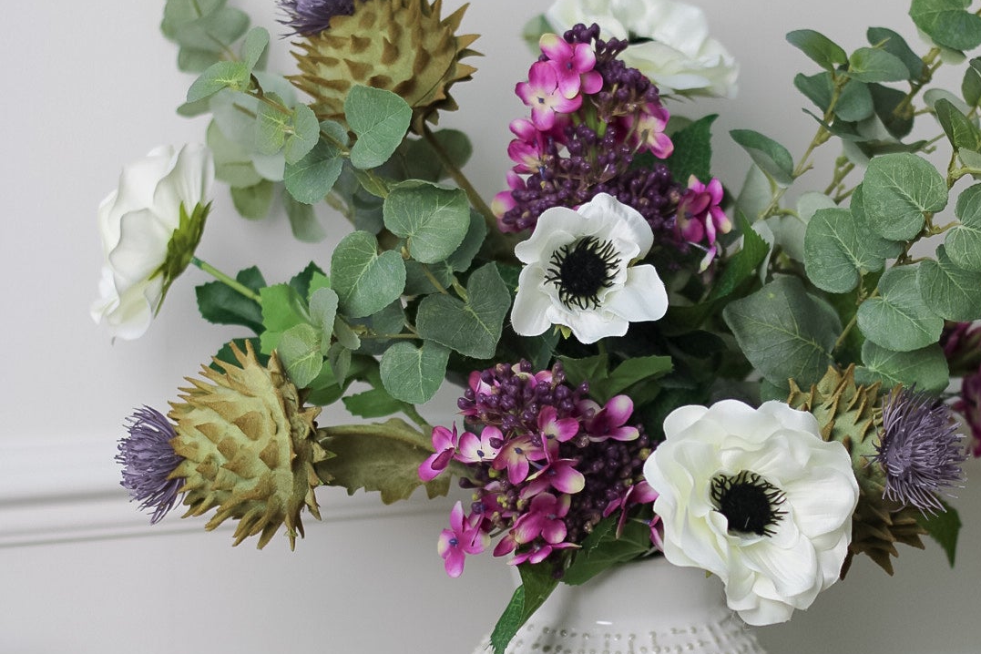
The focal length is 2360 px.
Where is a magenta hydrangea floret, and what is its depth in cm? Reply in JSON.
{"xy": [537, 464], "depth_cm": 119.2}
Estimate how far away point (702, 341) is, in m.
1.323
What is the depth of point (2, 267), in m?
1.442
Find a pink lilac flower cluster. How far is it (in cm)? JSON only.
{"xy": [602, 145], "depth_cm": 124.5}
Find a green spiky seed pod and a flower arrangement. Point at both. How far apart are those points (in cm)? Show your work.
Green spiky seed pod: at (247, 447), depth ≈ 119.8 cm
Flower arrangement: at (589, 276), depth ≈ 120.4 cm
Offset across the image ≈ 19.5 cm
Depth offset = 120.4 − 119.8 = 0.6 cm
Total distance = √(offset across the image² + depth offset²) = √(19.5² + 0.6²) = 19.5 cm
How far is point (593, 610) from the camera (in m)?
1.280
